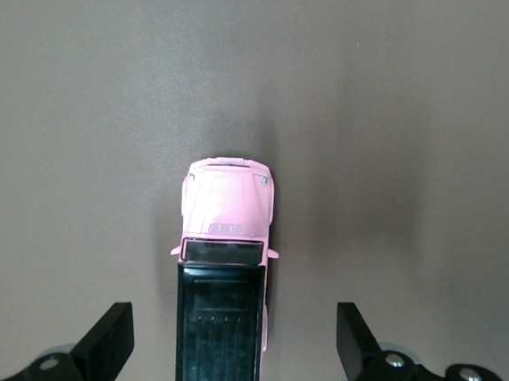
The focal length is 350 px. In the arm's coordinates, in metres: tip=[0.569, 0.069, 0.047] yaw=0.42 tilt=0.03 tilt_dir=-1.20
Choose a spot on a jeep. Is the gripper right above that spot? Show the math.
Jeep: at (225, 268)
Where the gripper would land: (235, 307)
Offset right in the picture ≈ -0.005 m
Offset up in the picture ≈ 0.019 m
Picture right, in the arm's axes = (cos(yaw), sin(yaw)) = (cos(0.42), sin(0.42)) = (0.913, 0.408)
Picture up, in the arm's axes = (-sin(yaw), cos(yaw)) = (-0.408, 0.913)
Move = offset right * picture right + offset up * picture up = -0.005 * (0.913, 0.408) + 0.019 * (-0.408, 0.913) = (-0.012, 0.015) m
New position = tip + move = (0.569, 0.069) + (-0.012, 0.015) = (0.557, 0.084) m
Length of the move = sqrt((-0.012)^2 + 0.015^2) = 0.019 m
Lined up (within 0.02 m)? 0.019 < 0.02, so yes
